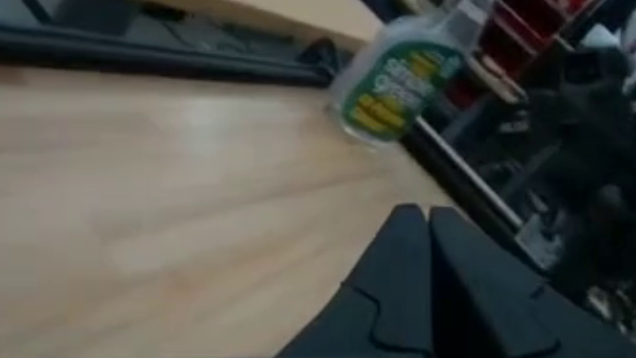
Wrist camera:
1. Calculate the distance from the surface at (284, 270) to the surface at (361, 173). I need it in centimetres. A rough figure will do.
about 24 centimetres
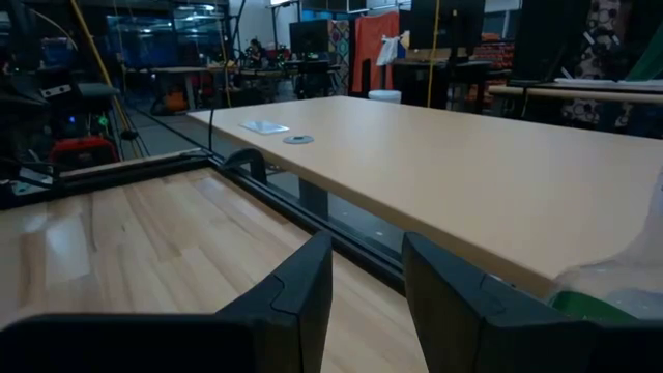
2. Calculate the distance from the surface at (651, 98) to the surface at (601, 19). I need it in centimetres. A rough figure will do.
about 104 centimetres
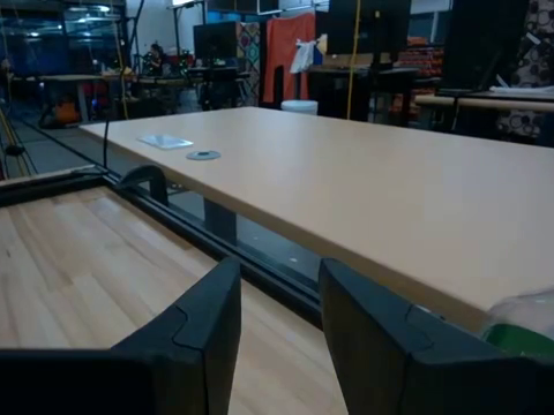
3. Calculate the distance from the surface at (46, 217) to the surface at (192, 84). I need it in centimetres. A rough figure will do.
about 330 centimetres
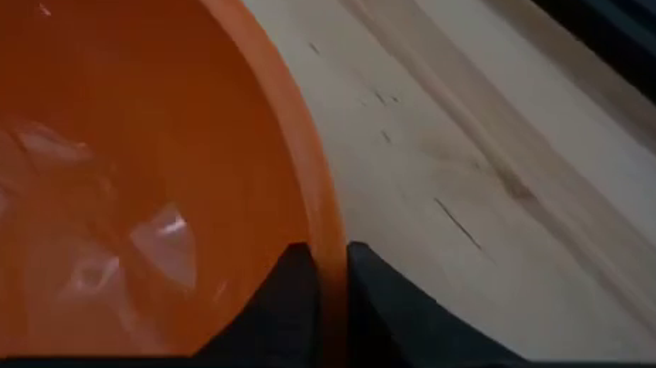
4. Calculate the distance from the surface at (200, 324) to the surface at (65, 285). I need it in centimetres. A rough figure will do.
about 5 centimetres
